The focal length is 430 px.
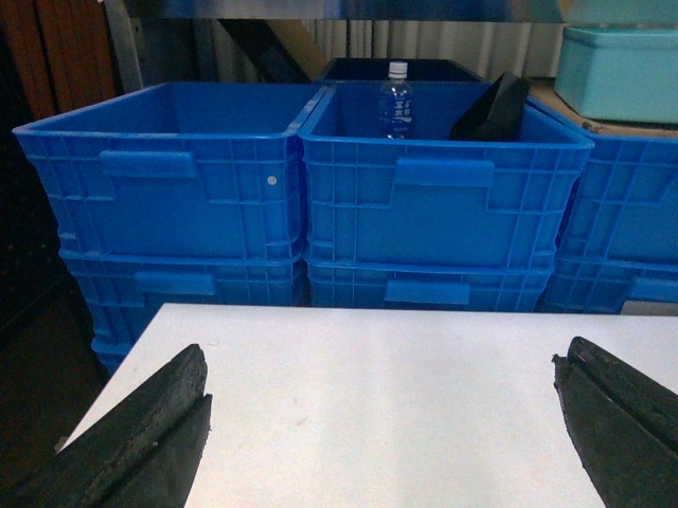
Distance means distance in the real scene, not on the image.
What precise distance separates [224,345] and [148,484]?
0.420m

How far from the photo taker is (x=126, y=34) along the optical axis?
2.305 ft

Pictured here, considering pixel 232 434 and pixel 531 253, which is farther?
pixel 531 253

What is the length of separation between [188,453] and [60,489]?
29 millimetres

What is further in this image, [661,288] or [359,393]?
[661,288]

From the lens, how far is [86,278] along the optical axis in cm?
55.7

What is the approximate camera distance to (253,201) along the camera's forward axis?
48.9 cm

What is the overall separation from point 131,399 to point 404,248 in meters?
0.451

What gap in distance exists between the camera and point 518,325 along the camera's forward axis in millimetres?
514

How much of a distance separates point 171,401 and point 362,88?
801 millimetres

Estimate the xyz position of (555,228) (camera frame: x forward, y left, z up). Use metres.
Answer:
(0.499, -0.242, 0.043)

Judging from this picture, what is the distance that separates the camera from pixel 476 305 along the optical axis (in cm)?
55.3

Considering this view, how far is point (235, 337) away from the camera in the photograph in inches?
19.33

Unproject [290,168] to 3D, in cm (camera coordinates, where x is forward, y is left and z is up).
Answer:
(48.3, 6.5, 10.8)

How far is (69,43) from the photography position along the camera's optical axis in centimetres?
76.3

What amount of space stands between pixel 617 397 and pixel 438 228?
427mm

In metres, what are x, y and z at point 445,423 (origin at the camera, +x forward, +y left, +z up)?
(0.390, -0.088, -0.146)

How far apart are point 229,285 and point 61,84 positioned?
58.1cm

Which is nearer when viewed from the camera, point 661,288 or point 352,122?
point 661,288

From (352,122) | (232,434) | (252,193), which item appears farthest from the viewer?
(352,122)

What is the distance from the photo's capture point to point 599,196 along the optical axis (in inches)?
20.12

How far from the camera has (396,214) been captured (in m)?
0.495

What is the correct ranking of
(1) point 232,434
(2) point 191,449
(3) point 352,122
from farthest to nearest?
1. (3) point 352,122
2. (1) point 232,434
3. (2) point 191,449
